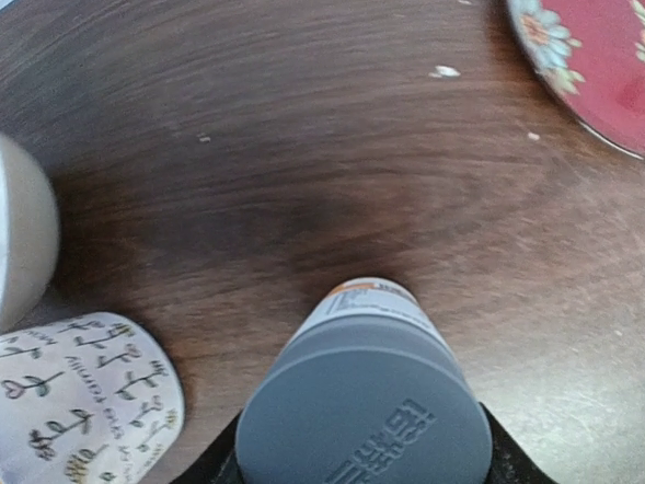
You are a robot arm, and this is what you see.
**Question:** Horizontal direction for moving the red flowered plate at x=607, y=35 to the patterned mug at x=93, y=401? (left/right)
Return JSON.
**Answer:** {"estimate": "left"}

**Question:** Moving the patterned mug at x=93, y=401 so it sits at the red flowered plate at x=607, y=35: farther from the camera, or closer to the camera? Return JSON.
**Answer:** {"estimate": "farther"}

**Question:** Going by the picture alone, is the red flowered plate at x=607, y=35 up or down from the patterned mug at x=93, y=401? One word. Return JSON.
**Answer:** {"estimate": "up"}

